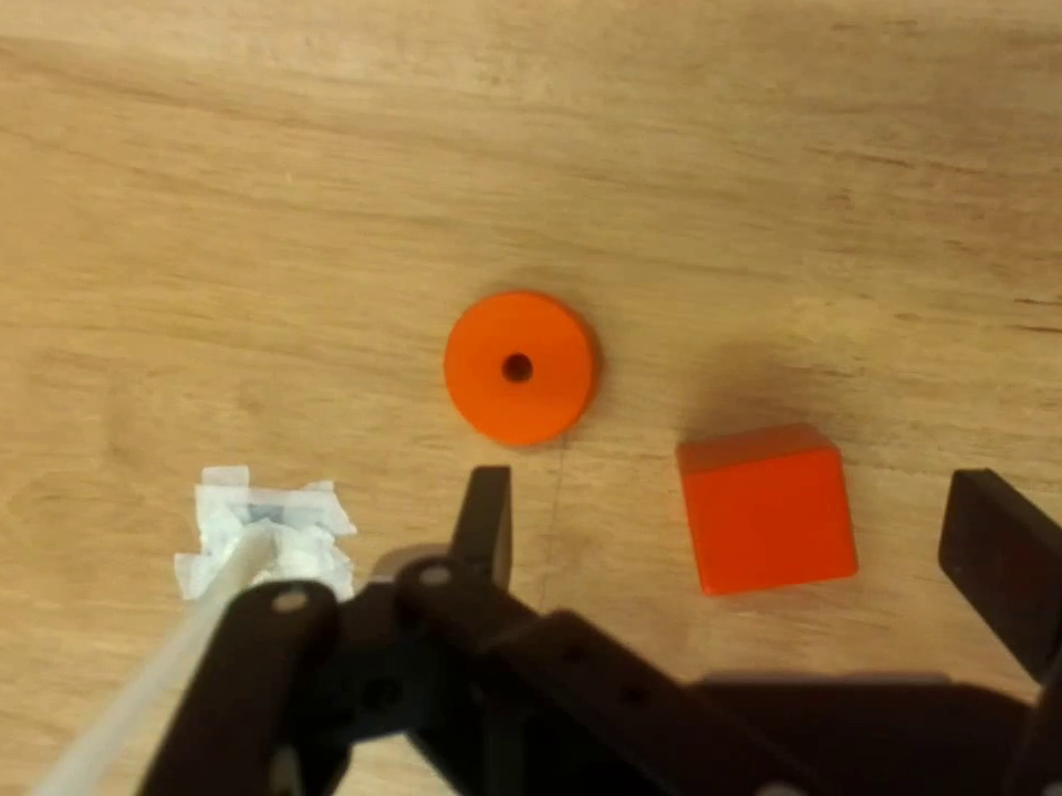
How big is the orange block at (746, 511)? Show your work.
Real size ≈ 3.3 cm
Edges: (688, 521), (845, 496)
Apparent size = √((845 - 688)² + (521 - 496)²) = 159 px
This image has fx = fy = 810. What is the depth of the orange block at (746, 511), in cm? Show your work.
Distance = focal length × real size / apparent size = 810 × 3.3 / 159 = 16.8 cm
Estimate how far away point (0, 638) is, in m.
0.225
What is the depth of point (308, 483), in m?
0.211
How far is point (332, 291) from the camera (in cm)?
20.4
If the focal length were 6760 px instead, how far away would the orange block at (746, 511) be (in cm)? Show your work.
Distance = focal length × real size / apparent size = 6760 × 3.3 / 159 = 140.3 cm
